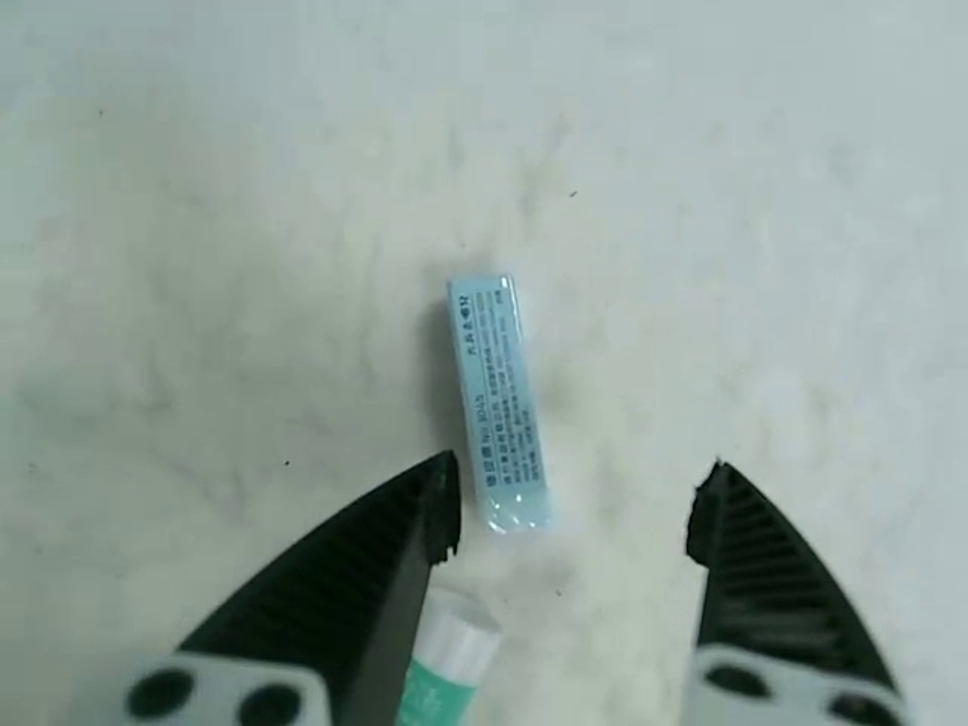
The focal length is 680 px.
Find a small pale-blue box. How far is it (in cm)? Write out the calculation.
Position in the image: (496, 401)
Edge pixels: (479, 276), (517, 530)
Size in the image = √((517 − 479)² + (530 − 276)²) = 257 px
True size ≈ 6.2 cm
Distance from the camera = focal length × true size ÷ size in the image = 680 × 6.2 ÷ 257 = 16.4 cm
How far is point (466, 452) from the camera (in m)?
0.177
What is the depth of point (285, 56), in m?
0.188
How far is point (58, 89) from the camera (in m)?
0.188
